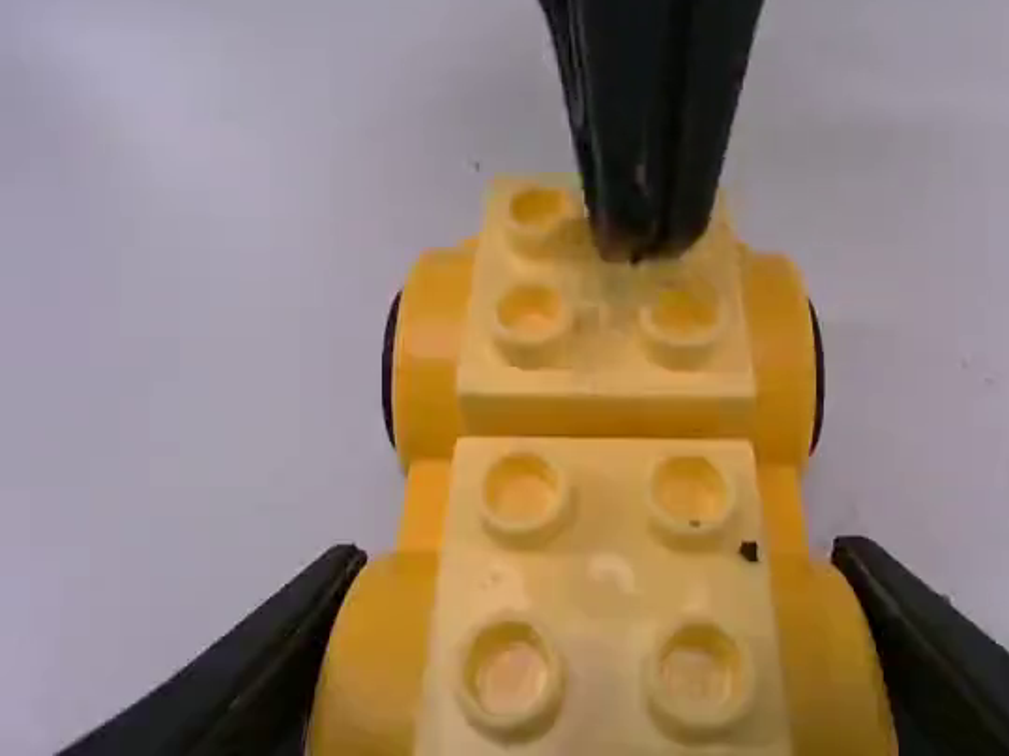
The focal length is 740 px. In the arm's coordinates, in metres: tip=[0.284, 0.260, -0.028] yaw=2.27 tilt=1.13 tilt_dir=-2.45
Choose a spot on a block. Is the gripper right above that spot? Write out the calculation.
Block: pixel (605, 607)
Spot straight below the gripper: (606, 584)
Error right in the image ~ -0.001 m
Error up in the image ~ -0.011 m
Image right, in the arm's axes = (cos(yaw), sin(yaw)) = (cos(2.27), sin(2.27)) = (-0.644, 0.765)
Image up, in the arm's axes = (-sin(yaw), cos(yaw)) = (-0.765, -0.644)
Move = error right * image right + error up * image up = -0.001 * (-0.644, 0.765) + (-0.011) * (-0.765, -0.644) = (0.009, 0.006) m
New position = tip + move = (0.284, 0.260) + (0.009, 0.006) = (0.293, 0.266) m
Distance to move = sqrt(0.009**2 + 0.006**2) = 0.011 m
Lined up (within 0.02 m)? 0.011 < 0.02, so yes
